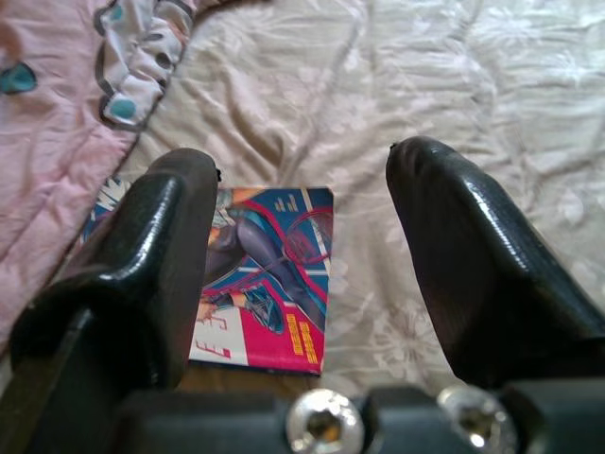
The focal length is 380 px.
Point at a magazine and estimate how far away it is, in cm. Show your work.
Pixel: (266, 274)
Edge pixels: (255, 367), (273, 189)
Size in pixels = √((273 - 255)² + (367 - 189)²) = 179 px
Actual size ≈ 14.7 cm
Distance = focal length · actual size / size in pixels = 380 · 14.7 / 179 = 31.2 cm
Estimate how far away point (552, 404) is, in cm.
4.8
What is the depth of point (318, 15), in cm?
52.9
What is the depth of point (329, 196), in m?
0.315
